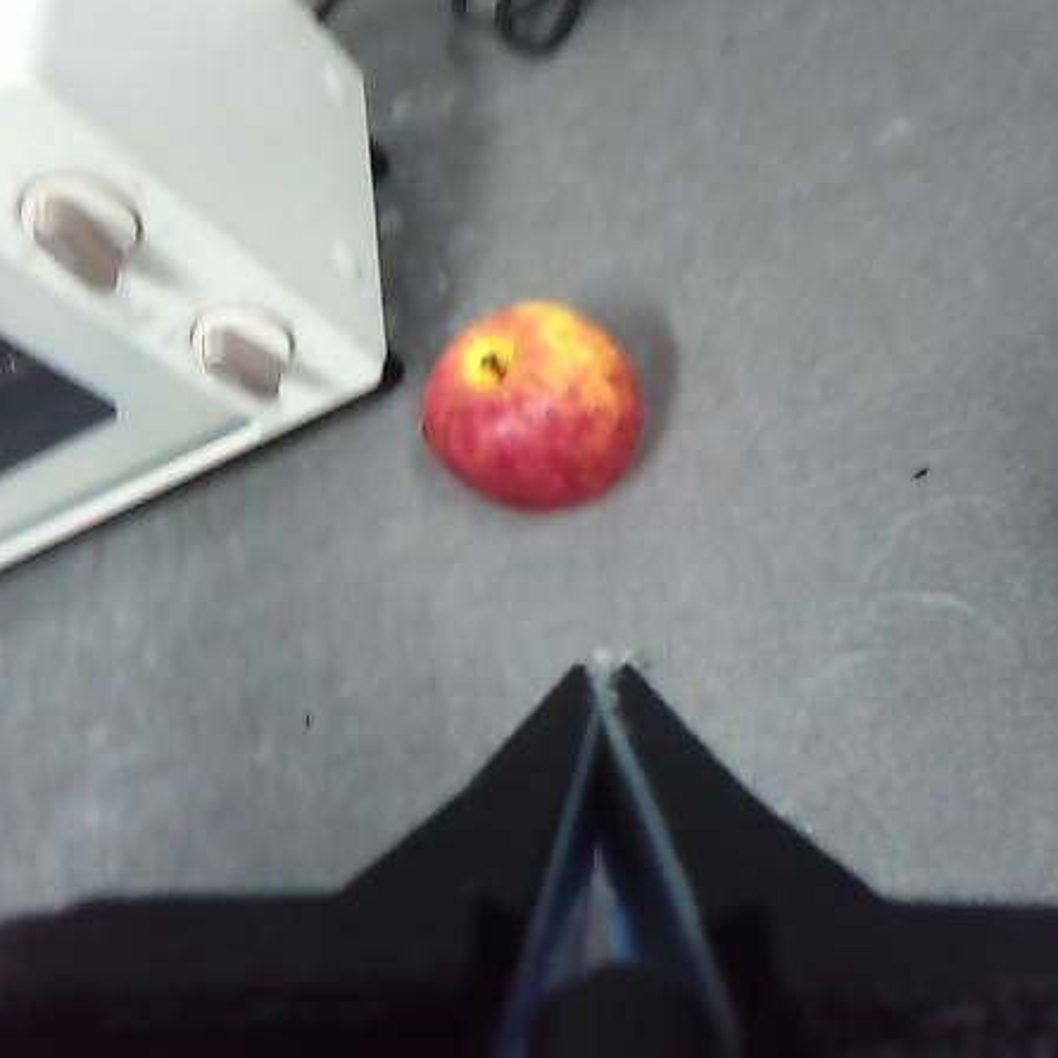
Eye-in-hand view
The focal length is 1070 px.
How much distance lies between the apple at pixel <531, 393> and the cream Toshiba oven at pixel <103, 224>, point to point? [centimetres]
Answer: about 14.8 centimeters
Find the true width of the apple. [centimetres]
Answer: about 7.6 centimeters
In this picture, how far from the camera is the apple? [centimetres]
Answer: about 36.4 centimeters
